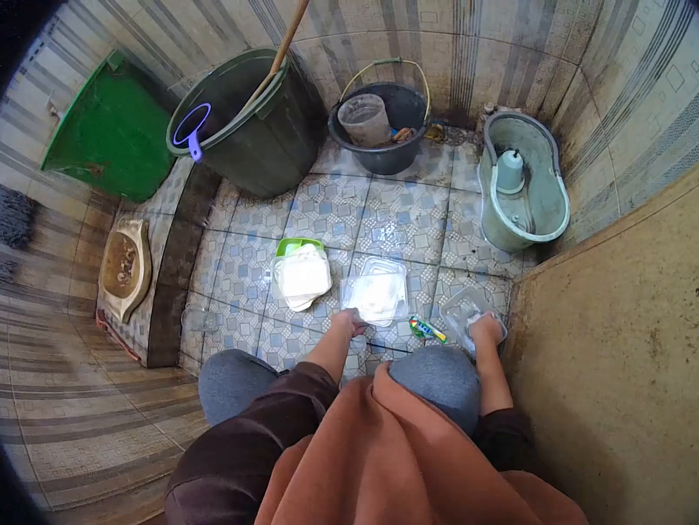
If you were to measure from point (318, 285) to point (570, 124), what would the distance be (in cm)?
81.9

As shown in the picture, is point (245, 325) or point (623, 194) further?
point (245, 325)

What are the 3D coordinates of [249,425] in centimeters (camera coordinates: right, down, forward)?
(-10.1, 15.5, 21.2)

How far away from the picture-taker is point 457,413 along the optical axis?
303 mm

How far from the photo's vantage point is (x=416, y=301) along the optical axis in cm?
71.2

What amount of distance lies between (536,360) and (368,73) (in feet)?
2.823

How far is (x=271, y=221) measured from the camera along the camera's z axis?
900mm

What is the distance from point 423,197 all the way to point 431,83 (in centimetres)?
36.3

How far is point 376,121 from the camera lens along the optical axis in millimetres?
661

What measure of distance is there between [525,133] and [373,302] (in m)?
0.677

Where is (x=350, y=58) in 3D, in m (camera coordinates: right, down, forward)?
(-0.015, -0.596, 0.622)

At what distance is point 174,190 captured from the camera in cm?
84.1

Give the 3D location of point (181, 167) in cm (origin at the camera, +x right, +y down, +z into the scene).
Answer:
(-66.4, -37.1, 85.6)

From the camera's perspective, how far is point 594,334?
219 millimetres

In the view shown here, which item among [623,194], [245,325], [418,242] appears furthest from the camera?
[245,325]

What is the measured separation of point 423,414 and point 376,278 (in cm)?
44.5

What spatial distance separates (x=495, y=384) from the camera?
15.30 inches

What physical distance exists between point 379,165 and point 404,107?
8.37 inches

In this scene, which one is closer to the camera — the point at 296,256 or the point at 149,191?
the point at 296,256

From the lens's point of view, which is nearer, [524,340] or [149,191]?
[524,340]

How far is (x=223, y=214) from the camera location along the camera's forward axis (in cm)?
96.8

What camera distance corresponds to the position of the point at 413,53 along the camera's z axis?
1.806 ft

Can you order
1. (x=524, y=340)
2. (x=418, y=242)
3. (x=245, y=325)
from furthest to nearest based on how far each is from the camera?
(x=245, y=325) > (x=418, y=242) > (x=524, y=340)
